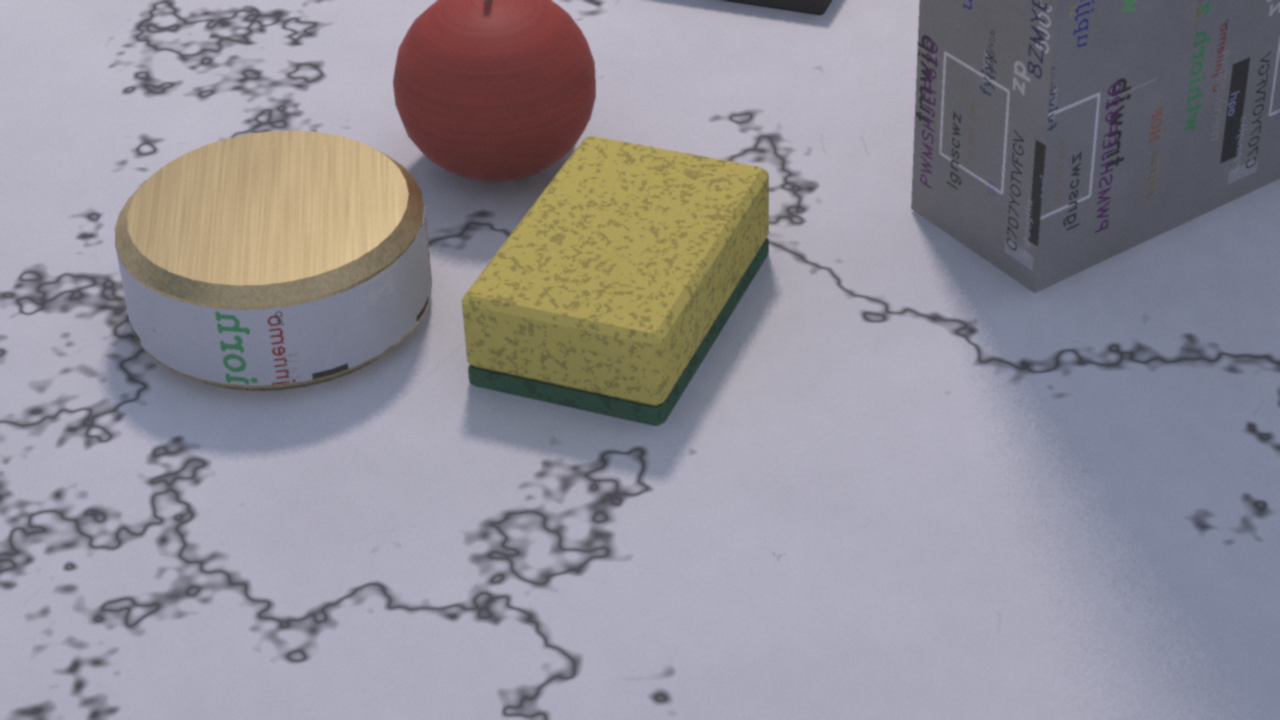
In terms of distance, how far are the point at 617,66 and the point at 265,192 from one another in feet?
0.525

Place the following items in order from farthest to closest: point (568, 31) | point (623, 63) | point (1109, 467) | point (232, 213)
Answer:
point (623, 63) → point (568, 31) → point (232, 213) → point (1109, 467)

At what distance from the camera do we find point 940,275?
0.709 metres

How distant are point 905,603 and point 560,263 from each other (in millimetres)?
137

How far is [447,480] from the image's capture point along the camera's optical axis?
0.643 m

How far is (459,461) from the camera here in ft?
2.128

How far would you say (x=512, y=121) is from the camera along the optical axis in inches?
28.39

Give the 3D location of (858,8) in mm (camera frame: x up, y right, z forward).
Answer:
(117, 73, 834)

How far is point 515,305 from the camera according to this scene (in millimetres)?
653

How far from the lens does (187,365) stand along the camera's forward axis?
67.2 cm

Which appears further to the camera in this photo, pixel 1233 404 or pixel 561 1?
pixel 561 1

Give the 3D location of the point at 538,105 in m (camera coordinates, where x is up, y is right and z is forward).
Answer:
(0.074, -0.029, 0.722)

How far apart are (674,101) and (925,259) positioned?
116 millimetres

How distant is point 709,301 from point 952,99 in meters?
0.092

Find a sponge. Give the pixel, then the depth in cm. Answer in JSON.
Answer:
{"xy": [618, 280], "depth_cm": 66.0}

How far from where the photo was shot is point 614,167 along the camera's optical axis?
2.311 feet

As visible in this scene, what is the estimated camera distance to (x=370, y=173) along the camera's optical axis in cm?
69.6

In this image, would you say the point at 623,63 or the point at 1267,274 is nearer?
the point at 1267,274
